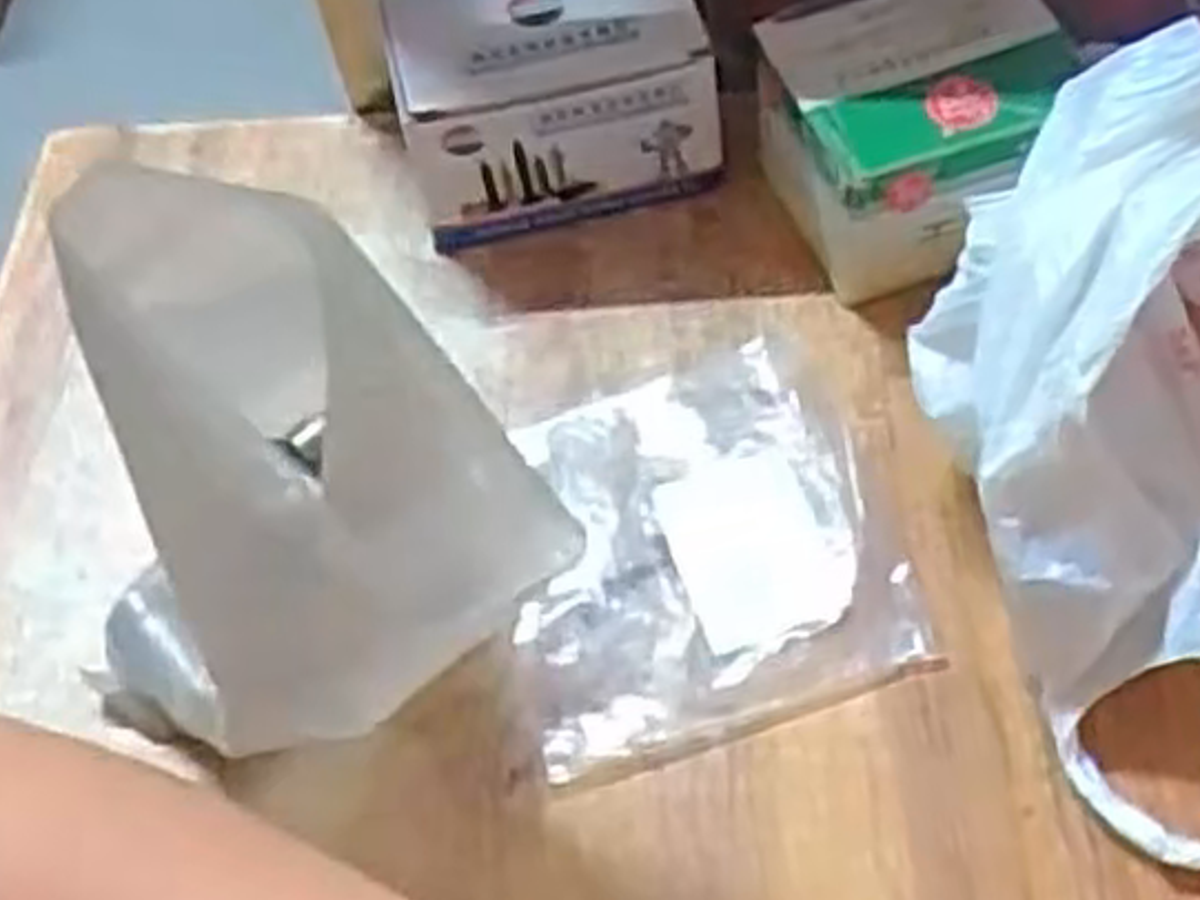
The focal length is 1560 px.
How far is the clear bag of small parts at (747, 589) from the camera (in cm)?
54.3
